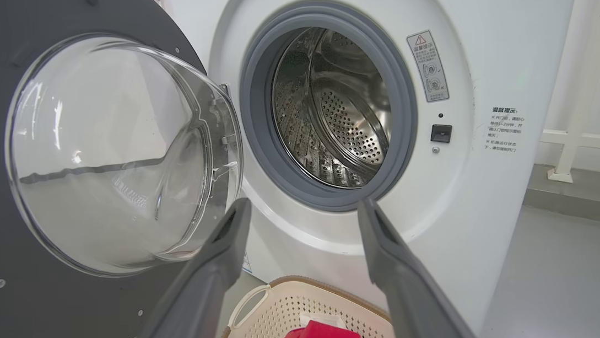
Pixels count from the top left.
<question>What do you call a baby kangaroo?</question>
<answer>A joey</answer>
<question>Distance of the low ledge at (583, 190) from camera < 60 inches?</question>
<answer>Yes</answer>
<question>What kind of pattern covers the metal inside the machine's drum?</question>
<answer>Lots of small round holes</answer>
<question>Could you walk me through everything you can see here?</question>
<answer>A white front-loading washing machine stands with its round glass door swung open to the left, showing a shiny metal drum. Below it is a beige basket with something red inside, and two dark gripper fingers reach in from the bottom of the view. A pale floor and part of a white railing or frame are visible on the right.</answer>
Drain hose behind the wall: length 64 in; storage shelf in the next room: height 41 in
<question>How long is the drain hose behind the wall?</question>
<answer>The drain hose behind the wall is 64 inches long.</answer>
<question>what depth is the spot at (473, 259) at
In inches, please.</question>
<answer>About 13.9 inches</answer>
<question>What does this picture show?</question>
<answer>It shows a gripper's two fingers in front of an open white washing machine, with a beige basket holding something red below.</answer>
